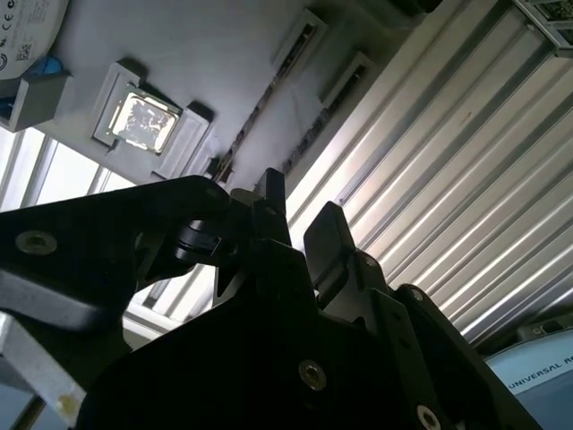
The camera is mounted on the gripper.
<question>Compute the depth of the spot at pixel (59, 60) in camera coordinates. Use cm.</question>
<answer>21.4</answer>
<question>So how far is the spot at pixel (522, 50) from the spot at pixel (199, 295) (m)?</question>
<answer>0.299</answer>
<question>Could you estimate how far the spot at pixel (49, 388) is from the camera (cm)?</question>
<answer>6.2</answer>
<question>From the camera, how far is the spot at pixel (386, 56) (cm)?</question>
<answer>21.7</answer>
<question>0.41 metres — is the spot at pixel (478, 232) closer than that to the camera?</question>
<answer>Yes.</answer>
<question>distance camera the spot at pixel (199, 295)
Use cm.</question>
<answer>31.3</answer>
